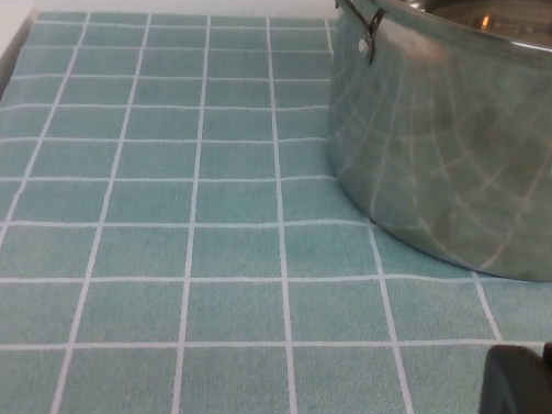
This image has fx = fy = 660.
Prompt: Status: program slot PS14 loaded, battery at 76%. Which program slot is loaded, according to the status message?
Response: The loaded program slot is PS14.

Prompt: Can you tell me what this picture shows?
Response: A shiny metal pot sits on a teal cloth with a white grid pattern, with part of a dark gripper at the lower right corner.

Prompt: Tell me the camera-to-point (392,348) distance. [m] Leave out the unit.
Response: 0.312

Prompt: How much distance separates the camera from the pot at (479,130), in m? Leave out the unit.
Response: 0.299

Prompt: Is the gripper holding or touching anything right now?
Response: It doesn't appear to be holding anything, though only a small part of it is in view.

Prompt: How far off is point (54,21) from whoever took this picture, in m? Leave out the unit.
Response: 0.579

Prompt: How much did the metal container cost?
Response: I can't tell from the photo.

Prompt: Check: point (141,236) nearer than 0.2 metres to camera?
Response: No.

